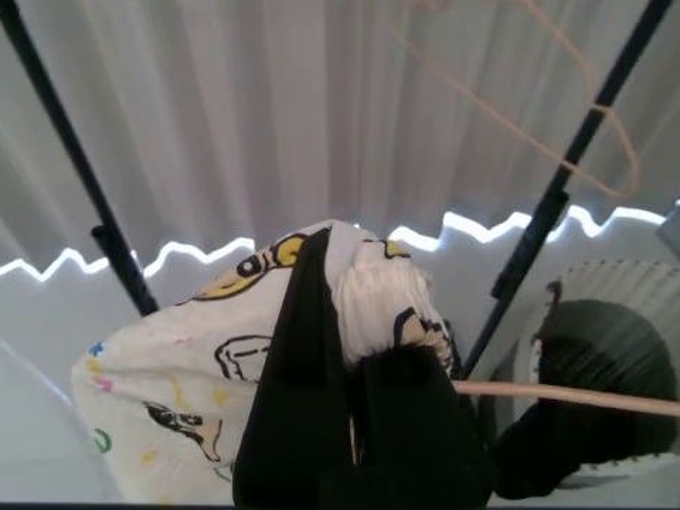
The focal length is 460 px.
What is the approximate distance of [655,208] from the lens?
173.8cm

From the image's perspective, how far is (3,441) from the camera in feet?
3.723

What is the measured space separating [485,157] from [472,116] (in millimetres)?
180

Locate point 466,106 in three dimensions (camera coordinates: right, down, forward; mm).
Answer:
(357, -419, 1346)

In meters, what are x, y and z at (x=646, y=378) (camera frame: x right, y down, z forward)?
(0.697, 0.284, 1.114)

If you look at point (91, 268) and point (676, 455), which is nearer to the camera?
point (676, 455)

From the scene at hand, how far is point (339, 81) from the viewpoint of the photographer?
1.209 meters

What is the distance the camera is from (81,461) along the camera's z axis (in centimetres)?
112.4

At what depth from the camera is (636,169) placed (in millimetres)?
1618

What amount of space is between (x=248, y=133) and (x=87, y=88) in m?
0.426

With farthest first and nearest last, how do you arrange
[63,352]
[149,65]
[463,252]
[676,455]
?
[463,252]
[63,352]
[149,65]
[676,455]

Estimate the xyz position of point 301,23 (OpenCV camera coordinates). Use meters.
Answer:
(-0.091, -0.539, 1.069)

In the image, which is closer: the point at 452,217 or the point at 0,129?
the point at 0,129

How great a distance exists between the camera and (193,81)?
3.733 feet

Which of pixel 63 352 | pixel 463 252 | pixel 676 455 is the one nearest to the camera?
pixel 676 455

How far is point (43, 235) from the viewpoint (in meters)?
1.456

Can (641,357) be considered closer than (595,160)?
Yes

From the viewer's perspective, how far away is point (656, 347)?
109.9 cm

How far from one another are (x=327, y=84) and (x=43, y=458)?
1225 millimetres

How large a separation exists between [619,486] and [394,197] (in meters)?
0.989

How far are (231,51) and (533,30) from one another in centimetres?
76.6

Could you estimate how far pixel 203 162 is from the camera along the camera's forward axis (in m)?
1.339

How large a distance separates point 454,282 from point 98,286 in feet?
3.799
